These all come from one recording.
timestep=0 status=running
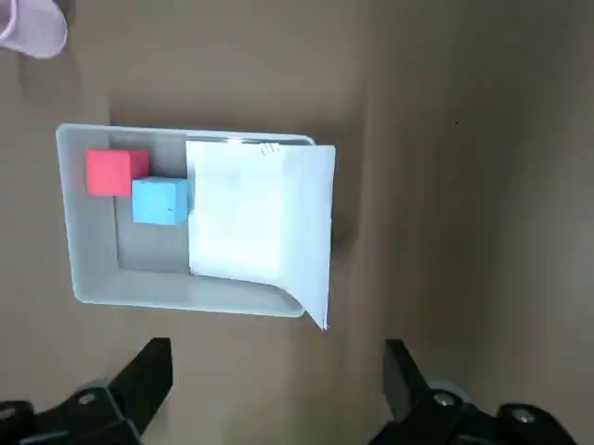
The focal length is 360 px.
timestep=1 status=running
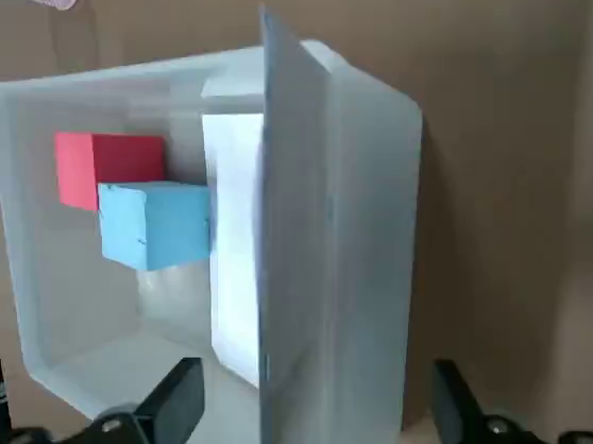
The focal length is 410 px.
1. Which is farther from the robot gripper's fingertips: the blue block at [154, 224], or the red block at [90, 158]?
the red block
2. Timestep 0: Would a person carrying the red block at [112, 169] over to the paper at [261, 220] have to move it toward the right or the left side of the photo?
right
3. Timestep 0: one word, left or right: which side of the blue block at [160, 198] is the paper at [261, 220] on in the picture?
right
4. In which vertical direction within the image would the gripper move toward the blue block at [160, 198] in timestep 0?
up
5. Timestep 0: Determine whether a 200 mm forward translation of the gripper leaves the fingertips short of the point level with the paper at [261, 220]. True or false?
true
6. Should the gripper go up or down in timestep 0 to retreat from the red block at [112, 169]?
down
